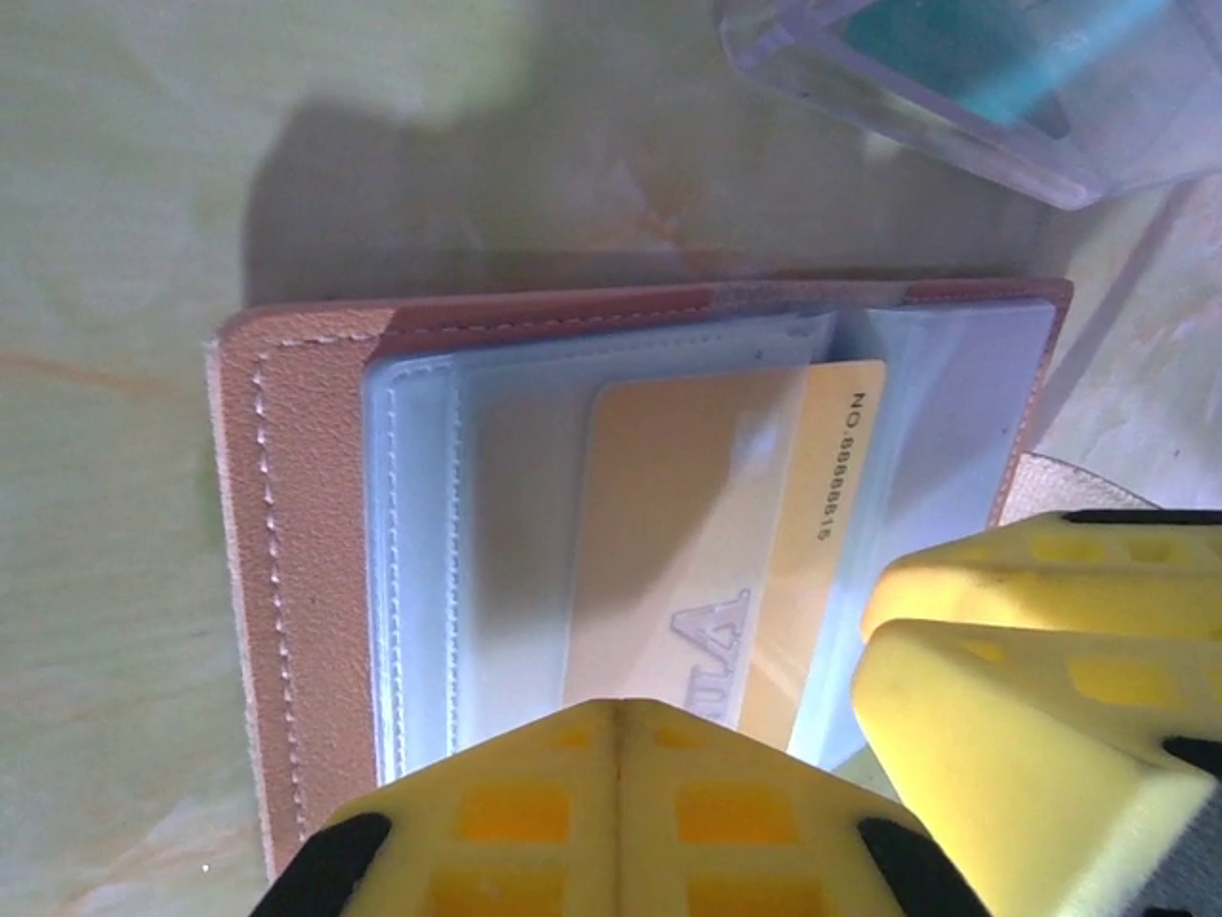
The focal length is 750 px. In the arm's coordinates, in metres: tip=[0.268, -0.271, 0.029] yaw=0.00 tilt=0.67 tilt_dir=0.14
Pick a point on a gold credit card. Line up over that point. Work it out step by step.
Gold credit card: pixel (707, 554)
Going straight down, the gripper lands at: (584, 660)
Error right in the picture ≈ 0.020 m
Error up in the picture ≈ 0.009 m
Picture right, in the arm's axes = (cos(yaw), sin(yaw)) = (cos(0.00), sin(0.00)) = (1.000, 0.000)
Picture up, in the arm's axes = (-sin(yaw), cos(yaw)) = (0.000, 1.000)
Move = error right · picture right + error up · picture up = 0.020 · (1.000, 0.000) + 0.009 · (0.000, 1.000) = (0.020, 0.009) m
Goal = tip + move = (0.268, -0.271) + (0.020, 0.009) = (0.288, -0.262) m
Distance to move = √(0.020² + 0.009²) = 0.022 m
Lined up already (within 0.02 m)? 0.022 ≥ 0.02, so no
